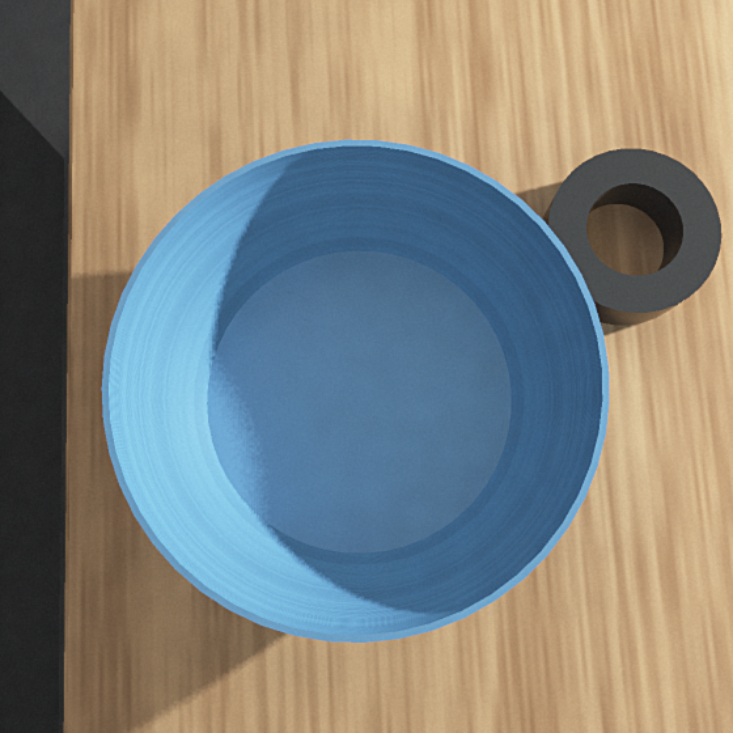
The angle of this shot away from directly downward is 9°.
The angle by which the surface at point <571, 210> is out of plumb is 90°.
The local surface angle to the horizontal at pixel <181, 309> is 64°.
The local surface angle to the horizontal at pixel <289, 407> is 0°.
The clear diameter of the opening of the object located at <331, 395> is 0.14m.
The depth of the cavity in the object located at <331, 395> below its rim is 0.04m.
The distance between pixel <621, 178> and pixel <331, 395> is 0.12m.
